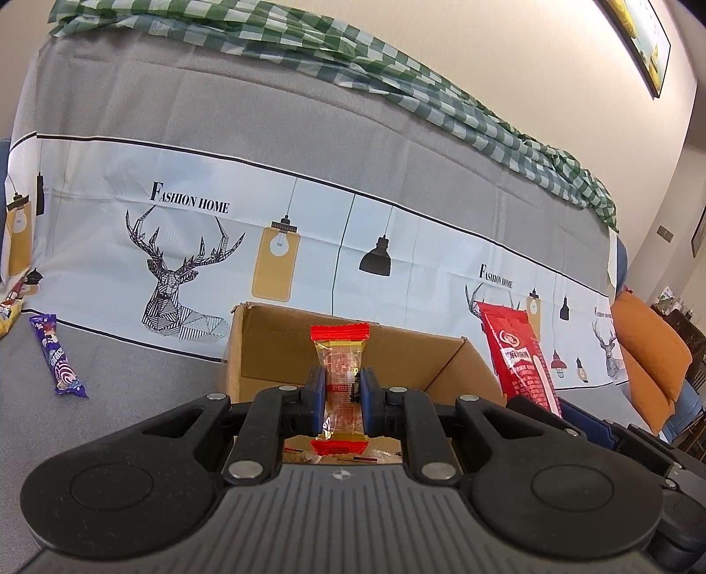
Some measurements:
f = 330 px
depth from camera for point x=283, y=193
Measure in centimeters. 48.6cm
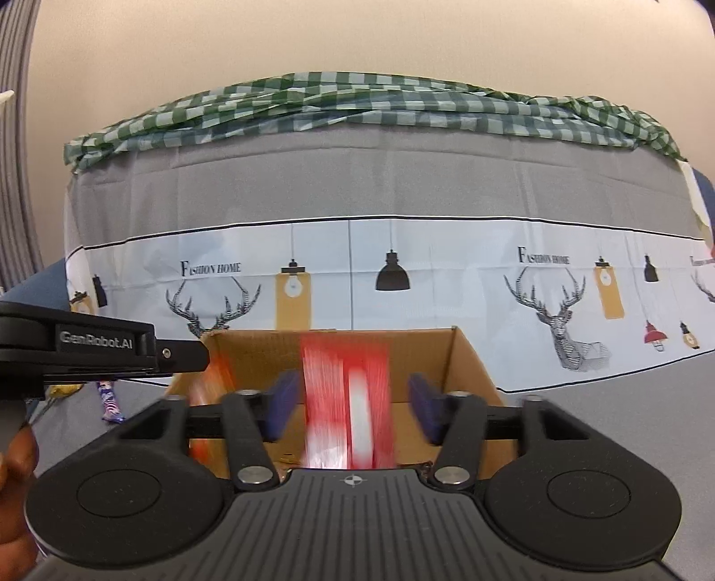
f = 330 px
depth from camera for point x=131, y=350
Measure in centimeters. 11.6cm
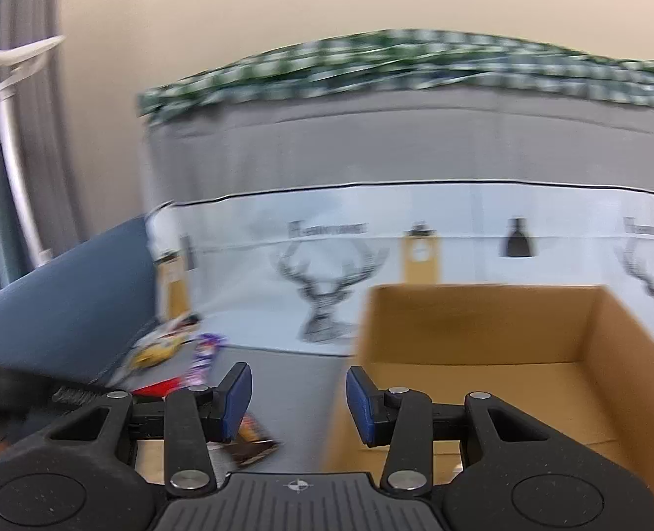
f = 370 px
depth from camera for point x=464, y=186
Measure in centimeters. 57.4cm
